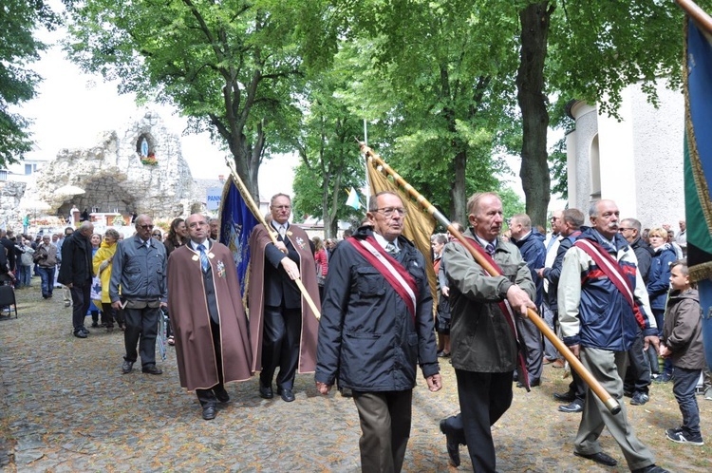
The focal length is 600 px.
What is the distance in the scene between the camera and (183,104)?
21.5 metres

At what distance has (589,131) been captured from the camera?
79.2 ft

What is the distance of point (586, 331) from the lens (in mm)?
4613

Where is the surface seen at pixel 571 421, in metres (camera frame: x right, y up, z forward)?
(2.11, -1.80, 5.91)

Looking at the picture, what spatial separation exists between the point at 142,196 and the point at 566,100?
4068cm

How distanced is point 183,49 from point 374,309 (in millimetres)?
17791

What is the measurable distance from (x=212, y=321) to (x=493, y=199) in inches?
142

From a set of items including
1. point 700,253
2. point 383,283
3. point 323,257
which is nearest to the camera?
point 700,253

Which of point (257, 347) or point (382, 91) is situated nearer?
point (257, 347)

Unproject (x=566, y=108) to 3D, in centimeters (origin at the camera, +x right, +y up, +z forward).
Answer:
(906, 550, 2603)

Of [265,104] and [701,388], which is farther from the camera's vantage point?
[265,104]

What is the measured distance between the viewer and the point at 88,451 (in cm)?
514

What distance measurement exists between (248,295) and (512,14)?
19.9 ft

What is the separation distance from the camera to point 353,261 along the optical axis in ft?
12.7

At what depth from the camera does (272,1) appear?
12086 millimetres

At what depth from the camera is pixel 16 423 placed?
6.00 m

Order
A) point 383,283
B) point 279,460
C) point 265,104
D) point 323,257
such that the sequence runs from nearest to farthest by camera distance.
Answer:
point 383,283, point 279,460, point 323,257, point 265,104

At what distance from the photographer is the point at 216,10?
18375 mm

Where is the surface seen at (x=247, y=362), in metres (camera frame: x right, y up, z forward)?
(-1.17, -1.36, 6.51)

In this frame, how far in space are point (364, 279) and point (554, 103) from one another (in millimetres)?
27035

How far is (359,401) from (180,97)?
1941 centimetres

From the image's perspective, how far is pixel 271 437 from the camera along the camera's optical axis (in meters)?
5.40

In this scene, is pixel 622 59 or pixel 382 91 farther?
pixel 382 91
